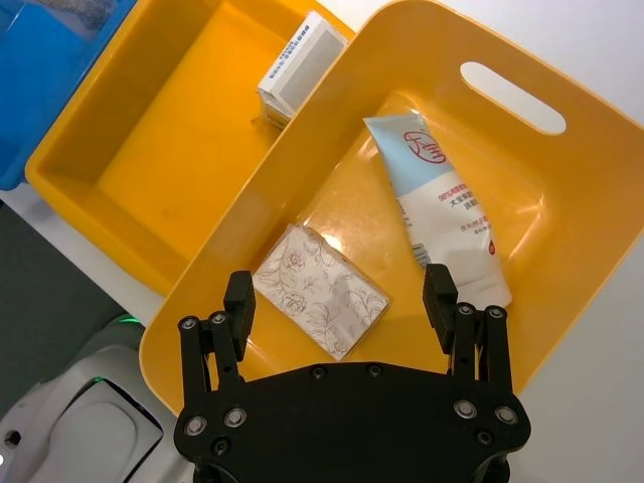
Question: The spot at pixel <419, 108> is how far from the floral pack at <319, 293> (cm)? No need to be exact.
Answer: 17 centimeters.

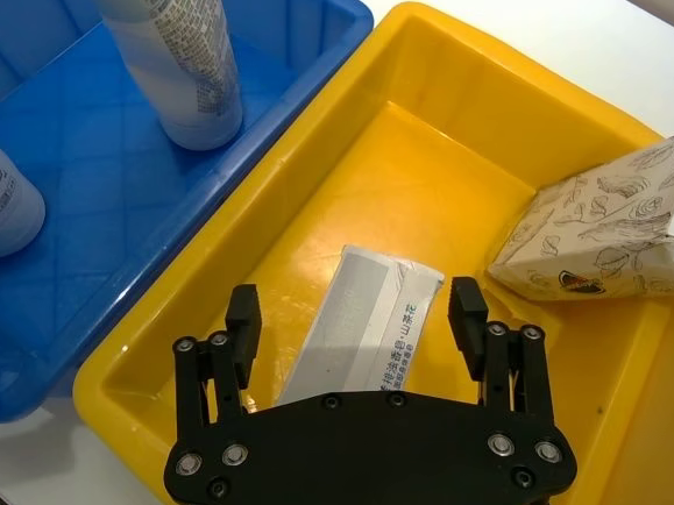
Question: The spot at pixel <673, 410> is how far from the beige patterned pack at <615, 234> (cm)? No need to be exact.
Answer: 7 centimeters.

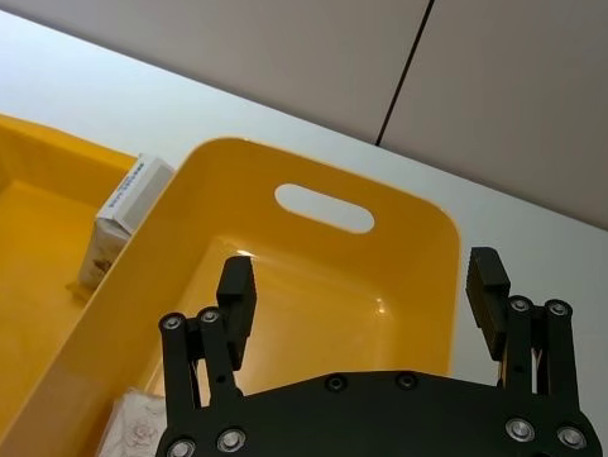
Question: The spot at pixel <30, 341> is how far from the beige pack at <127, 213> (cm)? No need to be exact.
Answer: 13 centimeters.

